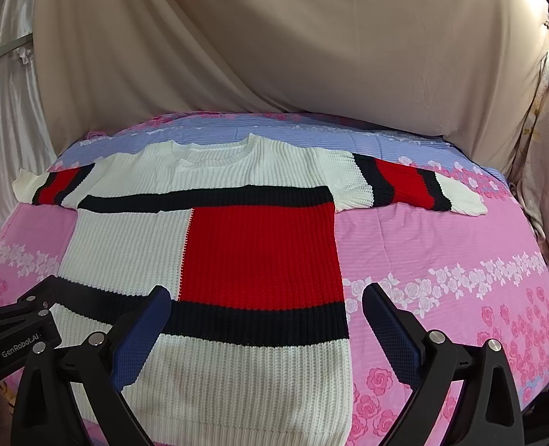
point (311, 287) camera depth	11.2 in
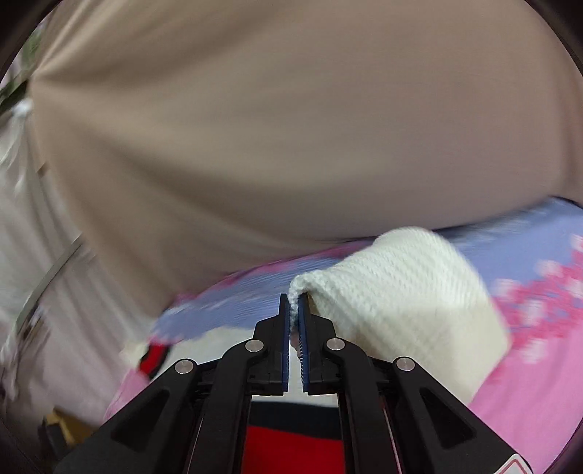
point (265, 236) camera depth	20.7 in
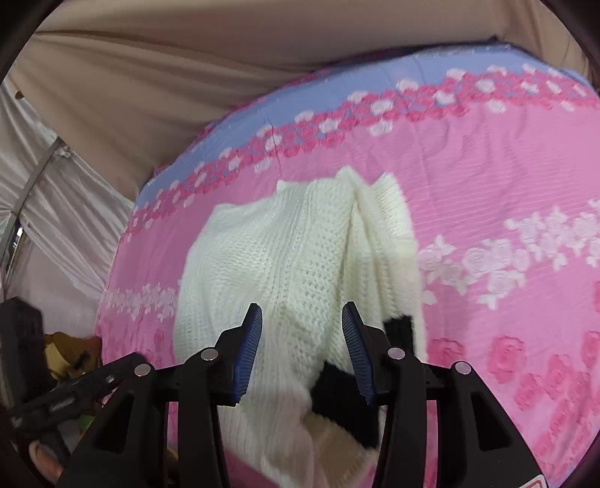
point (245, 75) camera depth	18.2 in
